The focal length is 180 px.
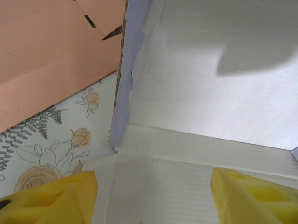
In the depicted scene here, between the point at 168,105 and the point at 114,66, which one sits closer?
the point at 168,105

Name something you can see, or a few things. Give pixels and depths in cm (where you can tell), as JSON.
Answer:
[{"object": "raised wall", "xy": [127, 69]}, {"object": "white panel", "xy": [186, 140], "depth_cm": 19.0}]

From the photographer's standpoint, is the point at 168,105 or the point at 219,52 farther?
the point at 168,105

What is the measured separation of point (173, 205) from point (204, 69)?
123mm

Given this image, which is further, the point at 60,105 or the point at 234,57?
the point at 60,105

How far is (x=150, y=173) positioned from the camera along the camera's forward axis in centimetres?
17.6

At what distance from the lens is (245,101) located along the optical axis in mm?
154

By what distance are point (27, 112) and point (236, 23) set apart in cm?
19.4

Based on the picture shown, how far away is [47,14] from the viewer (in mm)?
202

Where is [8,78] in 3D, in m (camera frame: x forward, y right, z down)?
(0.172, -0.136, -0.033)

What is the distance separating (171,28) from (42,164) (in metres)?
0.165

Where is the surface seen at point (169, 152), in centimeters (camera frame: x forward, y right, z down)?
(18.5, 1.9, 4.0)

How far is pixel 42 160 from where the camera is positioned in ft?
0.565

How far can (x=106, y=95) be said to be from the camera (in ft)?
0.657

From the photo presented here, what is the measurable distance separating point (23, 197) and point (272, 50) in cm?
15.7

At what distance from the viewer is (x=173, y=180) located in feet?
0.572

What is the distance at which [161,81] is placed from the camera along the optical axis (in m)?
0.145

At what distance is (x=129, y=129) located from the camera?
189mm
